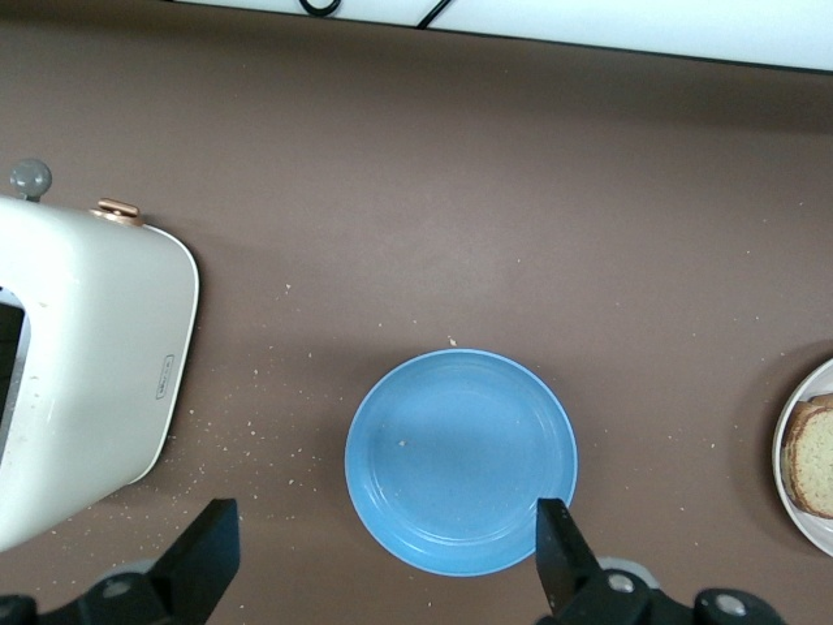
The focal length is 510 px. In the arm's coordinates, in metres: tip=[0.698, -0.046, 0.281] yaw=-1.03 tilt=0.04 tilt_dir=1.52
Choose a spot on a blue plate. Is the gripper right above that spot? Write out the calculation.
Blue plate: at (458, 439)
Going straight down, the gripper lands at: (419, 369)
Error right in the picture ≈ 0.034 m
Error up in the picture ≈ -0.064 m
Picture right, in the arm's axes = (cos(yaw), sin(yaw)) = (cos(-1.03), sin(-1.03)) = (0.515, -0.857)
Picture up, in the arm's axes = (-sin(yaw), cos(yaw)) = (0.857, 0.515)
Move = error right · picture right + error up · picture up = 0.034 · (0.515, -0.857) + (-0.064) · (0.857, 0.515) = (-0.037, -0.062) m
Goal = tip + move = (0.698, -0.046) + (-0.037, -0.062) = (0.661, -0.108) m
Distance to move = √((-0.037)² + (-0.062)²) = 0.072 m
Lined up (within 0.02 m)? 0.072 ≥ 0.02, so no
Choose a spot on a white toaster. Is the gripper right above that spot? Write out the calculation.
White toaster: at (99, 287)
Going straight down, the gripper lands at: (419, 369)
Error right in the picture ≈ -0.193 m
Error up in the picture ≈ 0.075 m
Picture right, in the arm's axes = (cos(yaw), sin(yaw)) = (cos(-1.03), sin(-1.03)) = (0.515, -0.857)
Picture up, in the arm's axes = (-sin(yaw), cos(yaw)) = (0.857, 0.515)
Move = error right · picture right + error up · picture up = -0.193 · (0.515, -0.857) + 0.075 · (0.857, 0.515) = (-0.035, 0.204) m
Goal = tip + move = (0.698, -0.046) + (-0.035, 0.204) = (0.663, 0.158) m
Distance to move = √((-0.035)² + 0.204²) = 0.207 m
Lined up (within 0.02 m)? 0.207 ≥ 0.02, so no
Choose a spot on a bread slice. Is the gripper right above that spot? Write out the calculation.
Bread slice: at (808, 443)
Going straight down, the gripper lands at: (419, 369)
Error right in the picture ≈ 0.330 m
Error up in the picture ≈ -0.066 m
Picture right, in the arm's axes = (cos(yaw), sin(yaw)) = (cos(-1.03), sin(-1.03)) = (0.515, -0.857)
Picture up, in the arm's axes = (-sin(yaw), cos(yaw)) = (0.857, 0.515)
Move = error right · picture right + error up · picture up = 0.330 · (0.515, -0.857) + (-0.066) · (0.857, 0.515) = (0.113, -0.317) m
Goal = tip + move = (0.698, -0.046) + (0.113, -0.317) = (0.811, -0.363) m
Distance to move = √(0.113² + (-0.317)²) = 0.337 m
Lined up (within 0.02 m)? 0.337 ≥ 0.02, so no
